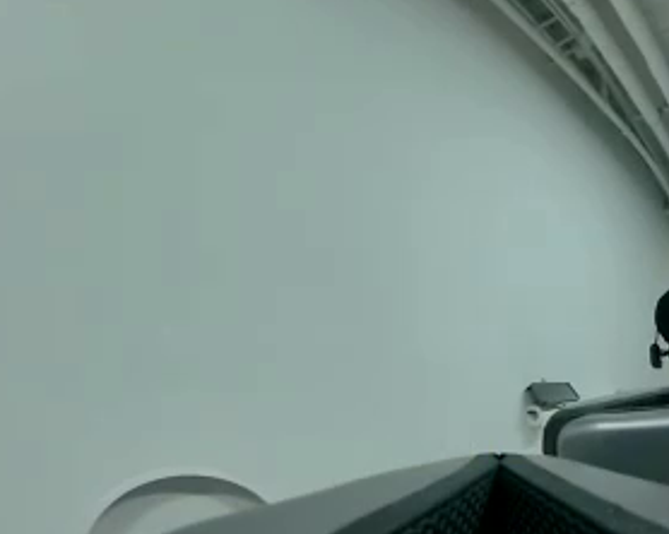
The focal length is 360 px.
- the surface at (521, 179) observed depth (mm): 1247
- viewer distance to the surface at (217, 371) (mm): 764
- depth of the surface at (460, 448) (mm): 983
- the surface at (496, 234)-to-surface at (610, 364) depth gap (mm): 290
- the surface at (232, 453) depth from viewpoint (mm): 750
